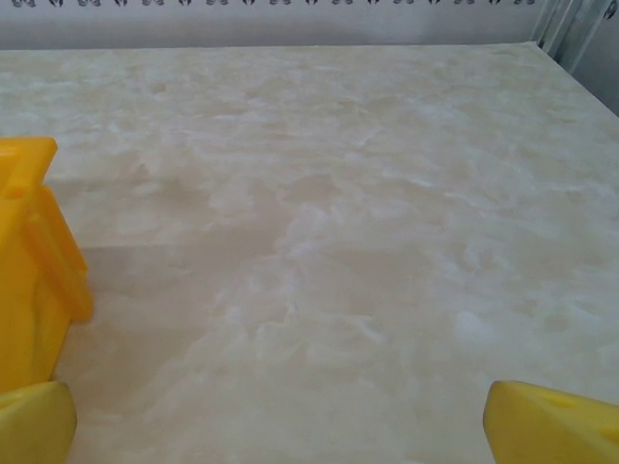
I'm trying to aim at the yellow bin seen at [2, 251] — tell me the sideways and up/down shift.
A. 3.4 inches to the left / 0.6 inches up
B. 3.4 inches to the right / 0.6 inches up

A. 3.4 inches to the left / 0.6 inches up

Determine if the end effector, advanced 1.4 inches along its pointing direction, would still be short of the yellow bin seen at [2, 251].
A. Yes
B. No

A. Yes

